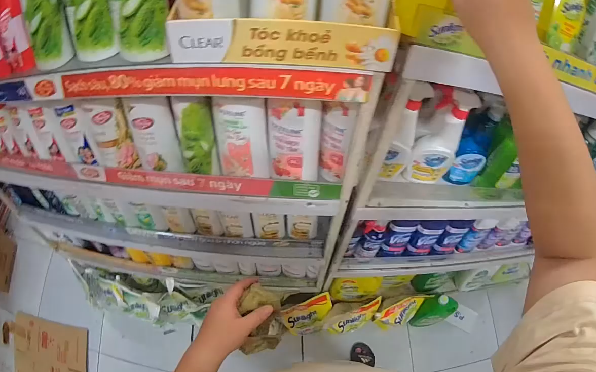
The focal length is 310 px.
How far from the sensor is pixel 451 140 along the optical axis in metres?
0.59

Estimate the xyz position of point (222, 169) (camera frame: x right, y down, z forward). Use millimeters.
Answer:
(-148, -30, 599)

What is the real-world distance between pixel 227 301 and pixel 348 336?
3.721 ft

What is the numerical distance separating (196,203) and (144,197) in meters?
0.17

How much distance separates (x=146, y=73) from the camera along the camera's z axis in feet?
1.22

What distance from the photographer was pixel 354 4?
0.31 metres

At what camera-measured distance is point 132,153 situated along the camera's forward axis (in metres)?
0.59

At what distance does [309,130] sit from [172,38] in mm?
272

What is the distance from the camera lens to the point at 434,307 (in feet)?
4.01

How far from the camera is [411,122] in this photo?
22.04 inches

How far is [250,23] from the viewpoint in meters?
0.31

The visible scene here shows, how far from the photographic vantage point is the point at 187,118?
48.2cm

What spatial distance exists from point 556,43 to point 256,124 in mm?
530

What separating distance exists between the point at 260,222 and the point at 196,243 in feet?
0.70

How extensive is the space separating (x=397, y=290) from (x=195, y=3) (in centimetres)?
138.8

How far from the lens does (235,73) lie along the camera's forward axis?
1.222 feet

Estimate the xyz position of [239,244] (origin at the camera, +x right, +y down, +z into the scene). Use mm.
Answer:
(-167, 166, 864)

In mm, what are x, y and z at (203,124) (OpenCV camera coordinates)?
(-160, -99, 496)
